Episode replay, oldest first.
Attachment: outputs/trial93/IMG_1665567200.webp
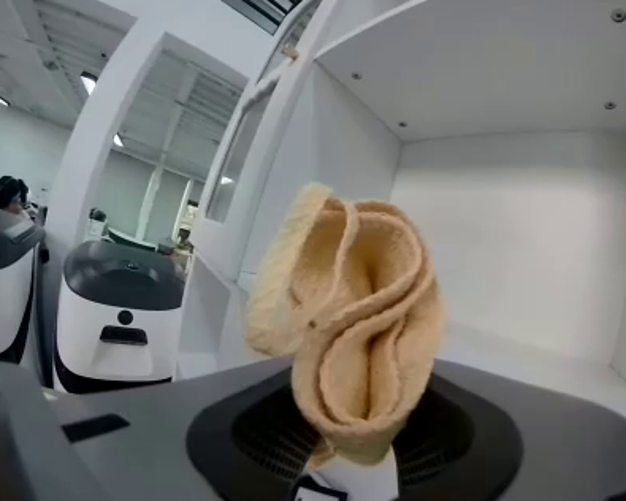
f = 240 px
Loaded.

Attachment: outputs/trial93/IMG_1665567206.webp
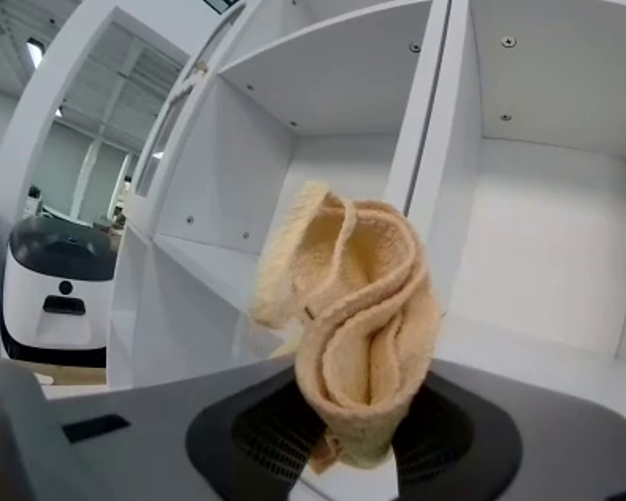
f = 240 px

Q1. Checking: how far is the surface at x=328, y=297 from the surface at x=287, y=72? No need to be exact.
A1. approximately 15 inches

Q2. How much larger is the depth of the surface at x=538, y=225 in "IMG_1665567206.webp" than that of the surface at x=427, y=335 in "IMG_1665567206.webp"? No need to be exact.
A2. approximately 7 inches

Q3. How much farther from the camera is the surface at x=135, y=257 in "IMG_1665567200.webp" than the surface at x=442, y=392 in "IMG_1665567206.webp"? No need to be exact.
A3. 33 inches

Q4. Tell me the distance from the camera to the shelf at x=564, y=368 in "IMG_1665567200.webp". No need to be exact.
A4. approximately 7 inches

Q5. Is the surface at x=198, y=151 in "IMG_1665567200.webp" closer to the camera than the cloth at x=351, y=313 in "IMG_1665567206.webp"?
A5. no

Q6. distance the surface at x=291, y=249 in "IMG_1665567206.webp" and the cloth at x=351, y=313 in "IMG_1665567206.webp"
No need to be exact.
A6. approximately 1 inch

